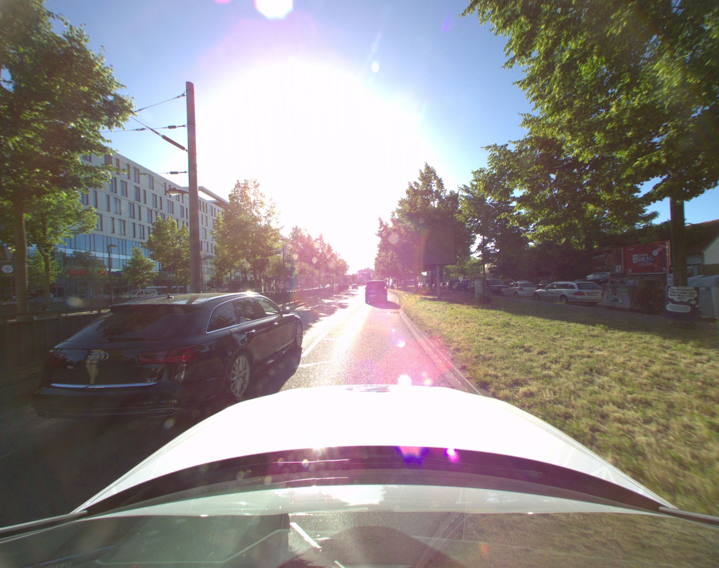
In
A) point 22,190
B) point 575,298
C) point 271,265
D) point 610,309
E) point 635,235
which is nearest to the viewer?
point 22,190

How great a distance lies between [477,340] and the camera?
6.15 meters

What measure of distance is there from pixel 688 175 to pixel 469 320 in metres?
5.88

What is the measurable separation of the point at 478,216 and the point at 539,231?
21.5ft

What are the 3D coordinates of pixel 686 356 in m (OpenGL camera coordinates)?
(5.25, -1.20, -4.38)

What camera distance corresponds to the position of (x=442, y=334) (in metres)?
7.25

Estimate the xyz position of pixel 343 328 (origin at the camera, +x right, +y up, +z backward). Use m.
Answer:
(-0.75, -1.62, -9.61)

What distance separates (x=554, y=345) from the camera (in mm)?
5438

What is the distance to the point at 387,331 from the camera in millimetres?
8971

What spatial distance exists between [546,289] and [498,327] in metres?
13.8

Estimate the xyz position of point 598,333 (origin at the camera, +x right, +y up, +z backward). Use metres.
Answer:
(5.66, -1.21, -6.52)

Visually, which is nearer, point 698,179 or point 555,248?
point 698,179

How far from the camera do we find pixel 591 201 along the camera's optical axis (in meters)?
6.31

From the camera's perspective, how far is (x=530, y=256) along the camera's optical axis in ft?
109

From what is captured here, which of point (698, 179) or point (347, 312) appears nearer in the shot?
point (698, 179)

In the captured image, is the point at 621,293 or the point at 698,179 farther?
the point at 621,293

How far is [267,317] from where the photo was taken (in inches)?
193

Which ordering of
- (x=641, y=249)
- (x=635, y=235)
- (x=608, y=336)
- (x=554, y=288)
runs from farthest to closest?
1. (x=635, y=235)
2. (x=641, y=249)
3. (x=554, y=288)
4. (x=608, y=336)

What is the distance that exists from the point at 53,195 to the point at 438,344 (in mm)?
7972

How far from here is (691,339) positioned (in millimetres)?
5451

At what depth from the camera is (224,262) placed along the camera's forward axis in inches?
1276

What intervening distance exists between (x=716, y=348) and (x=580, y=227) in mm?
3781

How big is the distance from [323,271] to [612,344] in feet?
116
